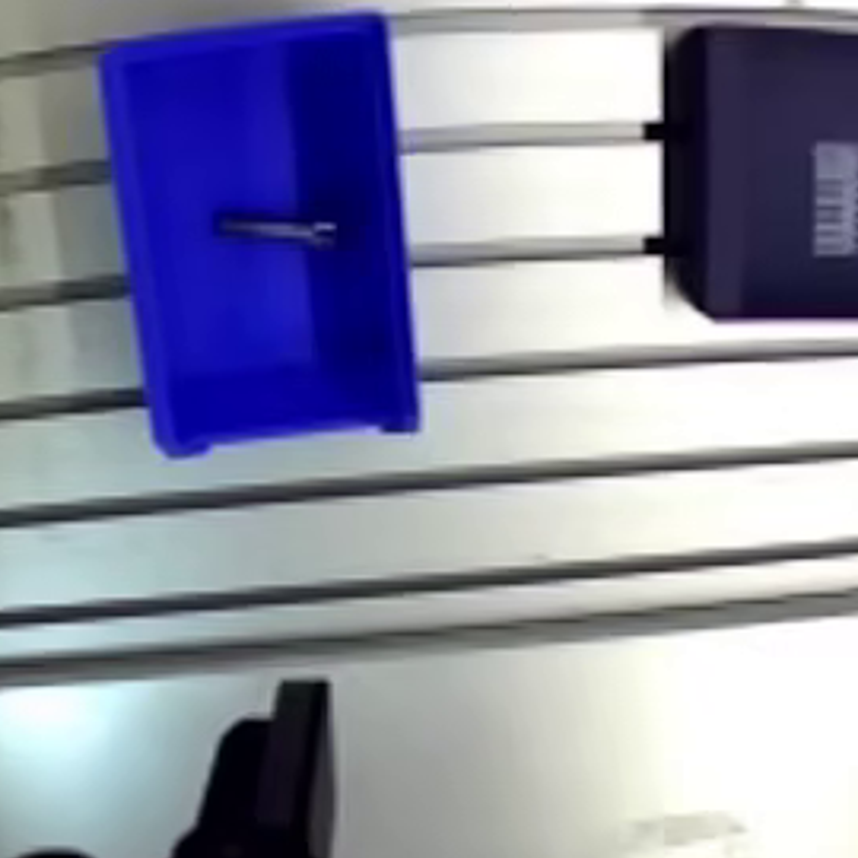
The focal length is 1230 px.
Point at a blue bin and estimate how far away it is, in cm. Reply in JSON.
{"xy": [255, 360], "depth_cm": 51.2}
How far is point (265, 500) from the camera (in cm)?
54.3
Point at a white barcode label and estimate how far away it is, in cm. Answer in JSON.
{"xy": [846, 201], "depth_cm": 49.6}
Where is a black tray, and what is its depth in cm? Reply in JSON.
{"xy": [796, 268], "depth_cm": 50.7}
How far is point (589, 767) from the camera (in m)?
0.598
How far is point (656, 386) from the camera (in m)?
0.533
